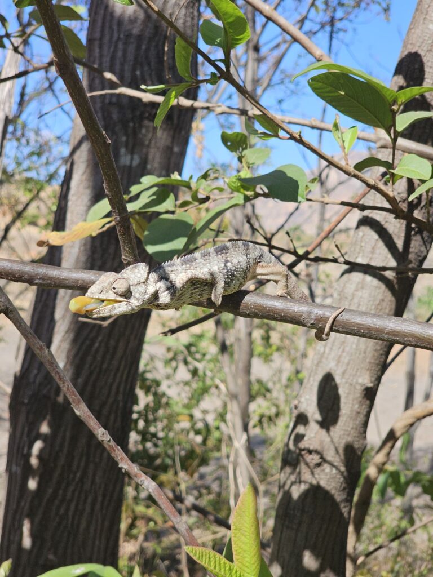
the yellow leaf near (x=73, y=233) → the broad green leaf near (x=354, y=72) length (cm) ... 25.0
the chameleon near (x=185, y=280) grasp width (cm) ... 3.3
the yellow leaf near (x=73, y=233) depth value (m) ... 0.596
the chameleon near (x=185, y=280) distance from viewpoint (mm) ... 558
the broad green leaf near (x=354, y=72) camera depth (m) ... 0.463
